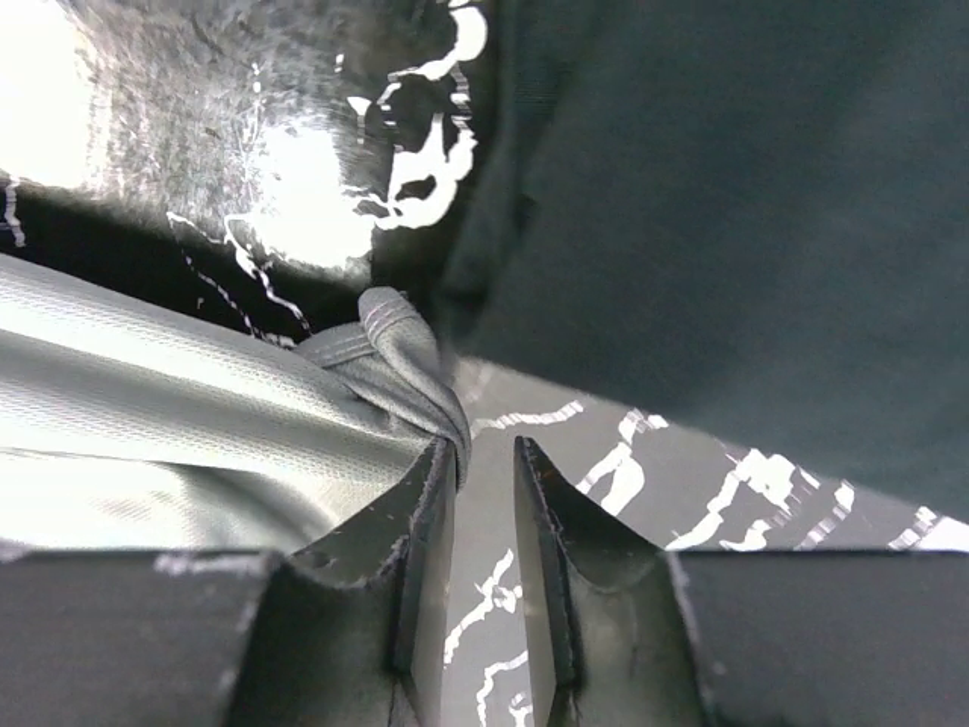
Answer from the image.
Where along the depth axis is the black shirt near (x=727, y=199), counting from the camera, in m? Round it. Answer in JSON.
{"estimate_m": 0.12}
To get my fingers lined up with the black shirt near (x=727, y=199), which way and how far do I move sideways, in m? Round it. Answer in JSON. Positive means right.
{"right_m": 0.05}
